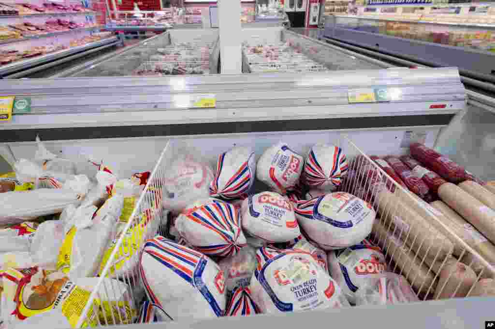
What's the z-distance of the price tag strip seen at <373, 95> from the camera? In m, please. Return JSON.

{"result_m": 1.44}

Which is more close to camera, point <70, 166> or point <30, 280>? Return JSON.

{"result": "point <30, 280>"}

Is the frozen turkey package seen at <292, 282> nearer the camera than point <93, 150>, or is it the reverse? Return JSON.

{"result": "frozen turkey package seen at <292, 282>"}

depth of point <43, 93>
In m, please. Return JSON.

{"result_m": 1.38}

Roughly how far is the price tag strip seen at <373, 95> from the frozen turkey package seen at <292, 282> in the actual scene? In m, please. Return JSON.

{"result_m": 0.95}

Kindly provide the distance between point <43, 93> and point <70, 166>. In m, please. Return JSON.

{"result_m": 0.34}

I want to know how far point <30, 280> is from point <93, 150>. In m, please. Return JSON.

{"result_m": 0.65}

